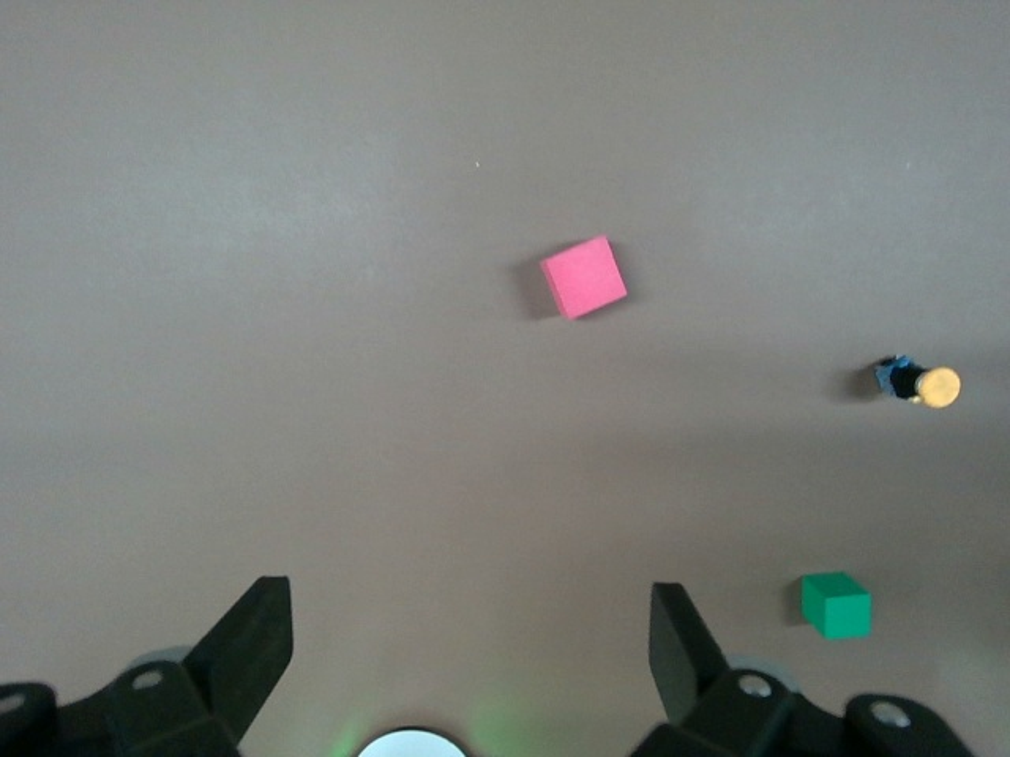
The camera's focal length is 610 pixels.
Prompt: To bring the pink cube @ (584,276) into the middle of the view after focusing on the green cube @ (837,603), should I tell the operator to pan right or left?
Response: left

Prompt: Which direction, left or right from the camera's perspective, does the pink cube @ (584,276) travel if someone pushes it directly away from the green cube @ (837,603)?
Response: left

